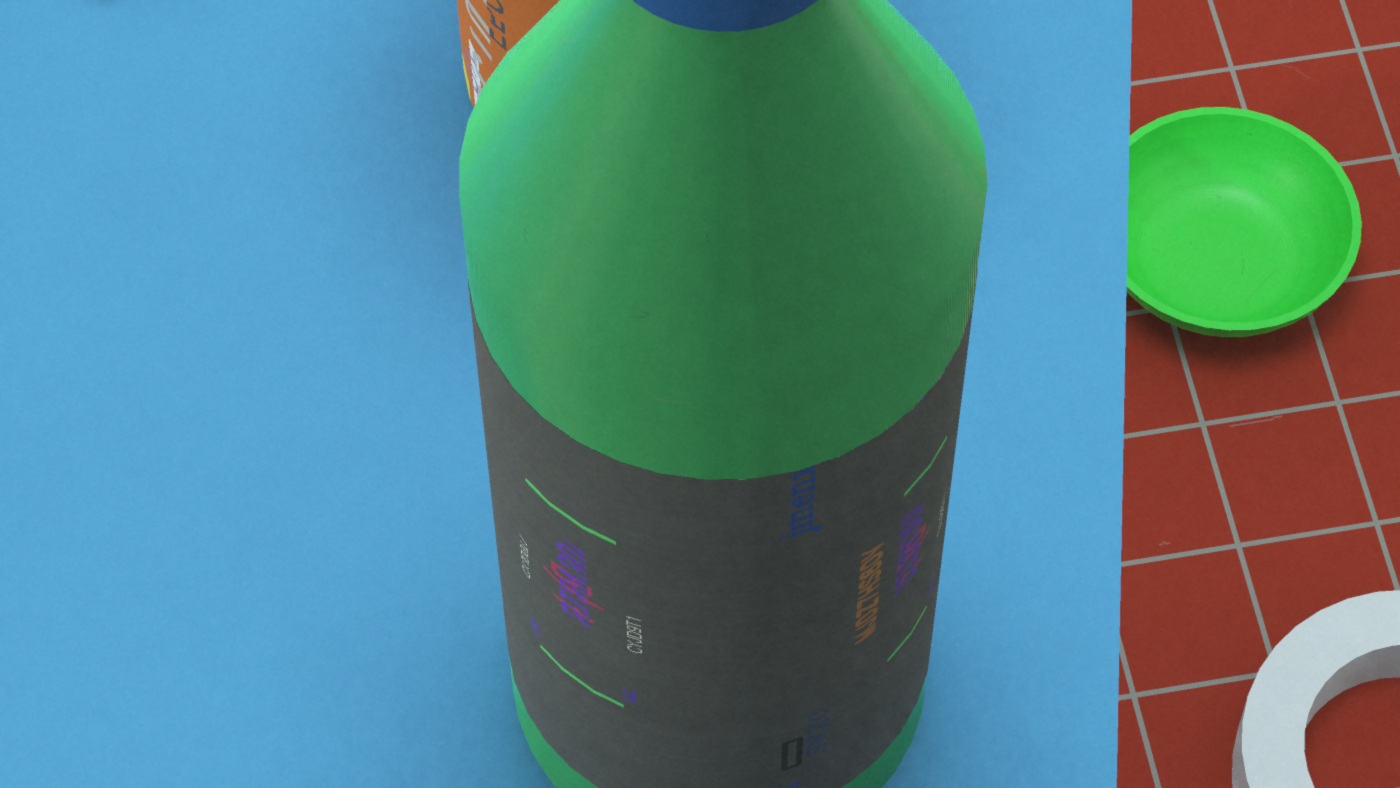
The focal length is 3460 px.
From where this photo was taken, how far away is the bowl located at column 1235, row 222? Approximately 121.7 cm.
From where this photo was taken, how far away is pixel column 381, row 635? Approximately 57.6 cm.
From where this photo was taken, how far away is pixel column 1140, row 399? Approximately 118.4 cm.
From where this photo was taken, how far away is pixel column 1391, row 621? Approximately 111.4 cm.
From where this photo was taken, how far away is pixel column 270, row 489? Approximately 59.0 cm.
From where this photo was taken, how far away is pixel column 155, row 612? Approximately 57.8 cm.
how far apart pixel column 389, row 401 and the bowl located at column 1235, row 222 Approximately 66.6 cm.
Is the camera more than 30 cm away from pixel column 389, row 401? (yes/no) Yes.
